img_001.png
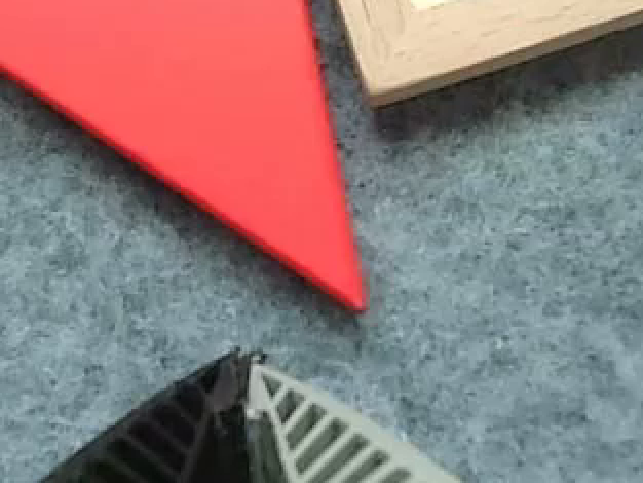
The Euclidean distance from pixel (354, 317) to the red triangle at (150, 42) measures 0.049 m.
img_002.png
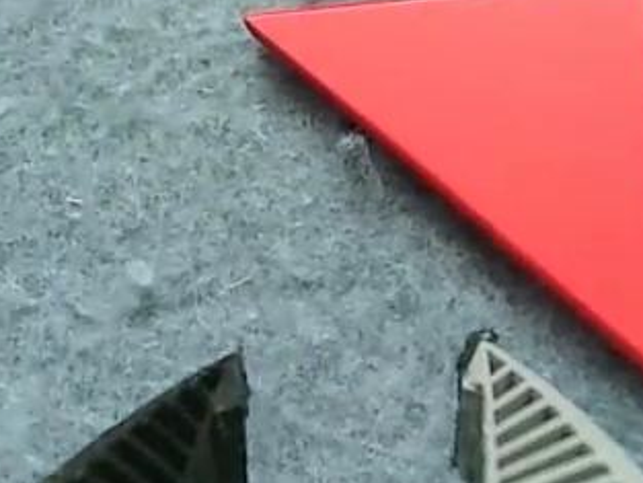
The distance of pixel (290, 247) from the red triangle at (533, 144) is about 0.045 m.
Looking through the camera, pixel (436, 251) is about 0.158 m away.
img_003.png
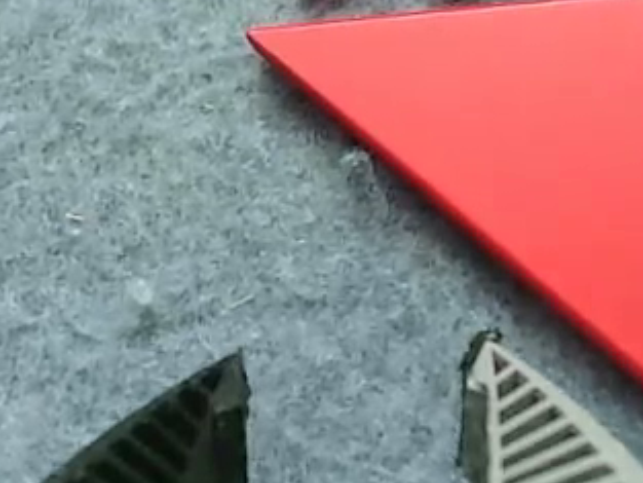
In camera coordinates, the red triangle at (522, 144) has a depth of 0.148 m.
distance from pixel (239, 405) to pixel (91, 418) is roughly 0.051 m
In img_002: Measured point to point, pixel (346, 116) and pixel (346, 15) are 0.018 m apart.
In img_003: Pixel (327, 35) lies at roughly 0.158 m from the camera.
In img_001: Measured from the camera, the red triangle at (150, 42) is 0.129 m away.
